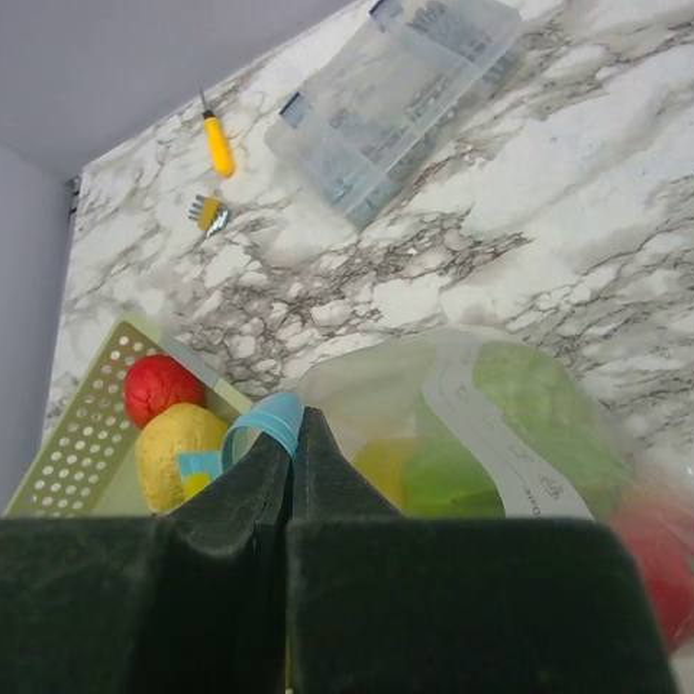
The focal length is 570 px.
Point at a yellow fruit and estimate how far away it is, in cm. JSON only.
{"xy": [186, 426], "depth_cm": 43.9}
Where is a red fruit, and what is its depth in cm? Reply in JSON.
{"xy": [157, 383], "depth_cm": 47.5}
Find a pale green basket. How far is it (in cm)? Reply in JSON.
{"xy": [83, 470], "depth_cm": 52.8}
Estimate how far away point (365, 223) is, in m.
0.481
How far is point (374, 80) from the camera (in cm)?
51.0
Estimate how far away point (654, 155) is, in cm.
37.4
